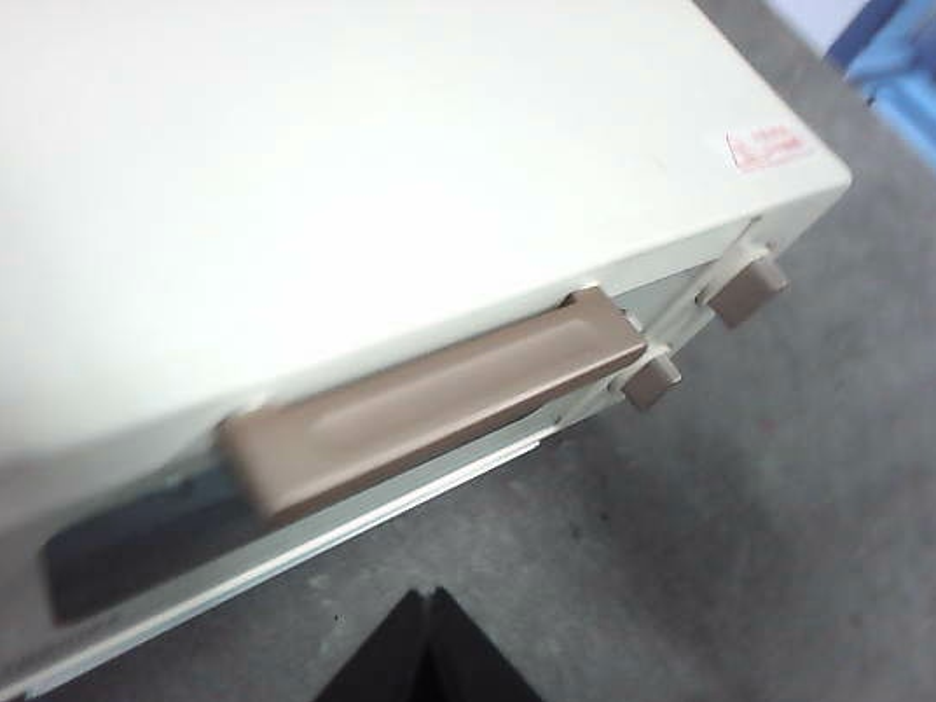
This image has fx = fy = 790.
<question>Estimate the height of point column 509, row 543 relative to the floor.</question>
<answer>0.0 cm.</answer>
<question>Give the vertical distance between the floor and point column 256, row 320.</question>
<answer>20.5 cm.</answer>
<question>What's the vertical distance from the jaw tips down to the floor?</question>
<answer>24.8 cm.</answer>
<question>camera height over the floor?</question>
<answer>36.2 cm.</answer>
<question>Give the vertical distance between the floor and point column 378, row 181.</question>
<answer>20.6 cm.</answer>
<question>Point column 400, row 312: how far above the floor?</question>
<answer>20.5 cm.</answer>
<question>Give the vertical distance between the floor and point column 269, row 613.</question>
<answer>0.0 cm.</answer>
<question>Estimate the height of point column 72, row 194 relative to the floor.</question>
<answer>20.6 cm.</answer>
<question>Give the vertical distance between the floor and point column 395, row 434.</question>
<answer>19.4 cm.</answer>
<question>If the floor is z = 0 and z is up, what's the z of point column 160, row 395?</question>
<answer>20.4 cm.</answer>
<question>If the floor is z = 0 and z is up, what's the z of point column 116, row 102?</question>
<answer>20.6 cm.</answer>
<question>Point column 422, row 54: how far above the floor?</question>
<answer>20.7 cm.</answer>
